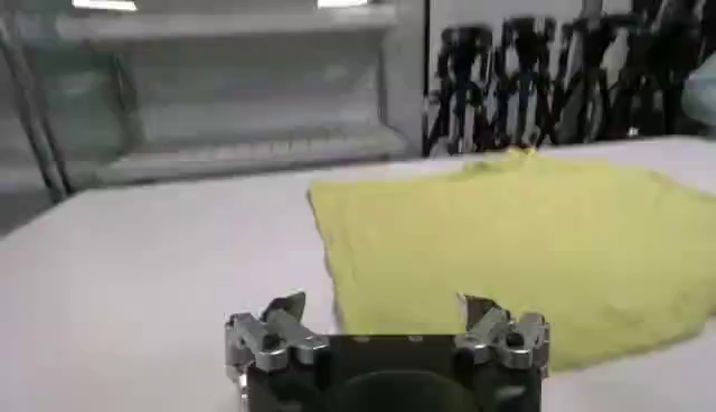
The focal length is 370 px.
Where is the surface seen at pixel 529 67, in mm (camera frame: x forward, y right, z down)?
(1334, 621, -519)

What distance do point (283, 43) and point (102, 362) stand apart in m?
1.28

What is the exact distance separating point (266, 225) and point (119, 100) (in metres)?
1.14

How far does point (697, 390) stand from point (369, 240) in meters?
0.29

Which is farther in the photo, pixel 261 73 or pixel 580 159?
pixel 261 73

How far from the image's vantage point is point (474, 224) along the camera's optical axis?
0.45 m

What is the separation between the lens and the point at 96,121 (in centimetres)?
113.3

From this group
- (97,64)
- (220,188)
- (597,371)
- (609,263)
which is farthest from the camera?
(97,64)

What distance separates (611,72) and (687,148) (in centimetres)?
85.5

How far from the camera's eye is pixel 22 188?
3.105ft

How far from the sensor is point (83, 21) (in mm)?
928

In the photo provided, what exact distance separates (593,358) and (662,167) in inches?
20.90

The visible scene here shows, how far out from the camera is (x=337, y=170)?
665 mm

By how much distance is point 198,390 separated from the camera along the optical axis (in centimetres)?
24.7

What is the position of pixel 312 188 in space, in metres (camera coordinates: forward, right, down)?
(0.582, -0.073, -0.034)

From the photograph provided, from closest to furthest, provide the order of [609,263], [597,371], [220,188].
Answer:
[597,371], [609,263], [220,188]

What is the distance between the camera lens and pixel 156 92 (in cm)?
130.9

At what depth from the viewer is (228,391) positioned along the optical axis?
0.24 meters

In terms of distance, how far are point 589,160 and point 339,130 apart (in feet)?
2.80

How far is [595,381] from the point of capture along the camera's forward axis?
23.9cm

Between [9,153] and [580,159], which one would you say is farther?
[9,153]

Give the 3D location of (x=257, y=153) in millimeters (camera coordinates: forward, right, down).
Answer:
(1089, -299, -167)

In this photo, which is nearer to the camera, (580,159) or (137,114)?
(580,159)
